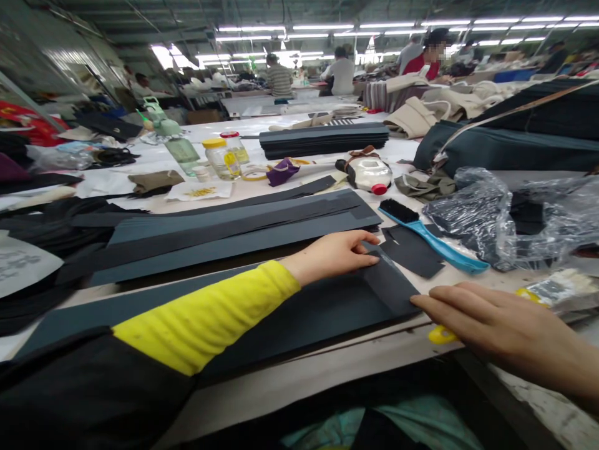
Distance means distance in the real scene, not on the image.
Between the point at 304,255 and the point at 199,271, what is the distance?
0.755ft

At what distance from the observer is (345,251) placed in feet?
0.66

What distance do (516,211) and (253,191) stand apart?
56.0 centimetres

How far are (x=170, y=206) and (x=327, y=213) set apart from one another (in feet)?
1.33

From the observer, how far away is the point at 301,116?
1435mm

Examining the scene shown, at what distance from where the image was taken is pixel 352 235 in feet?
0.74

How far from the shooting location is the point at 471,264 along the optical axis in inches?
10.30

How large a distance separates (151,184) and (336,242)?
2.130ft

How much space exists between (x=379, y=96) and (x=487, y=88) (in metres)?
0.61

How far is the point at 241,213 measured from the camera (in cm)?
37.2

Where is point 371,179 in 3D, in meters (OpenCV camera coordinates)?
(0.162, -0.136, 0.430)

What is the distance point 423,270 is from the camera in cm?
28.0

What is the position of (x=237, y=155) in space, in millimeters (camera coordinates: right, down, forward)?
(-212, -322, 708)

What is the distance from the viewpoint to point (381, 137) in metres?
0.68

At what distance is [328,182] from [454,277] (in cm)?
38.4

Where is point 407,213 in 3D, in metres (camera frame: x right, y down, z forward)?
(0.203, -0.027, 0.351)

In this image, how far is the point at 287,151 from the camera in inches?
27.51

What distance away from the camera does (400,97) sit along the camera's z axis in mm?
1109
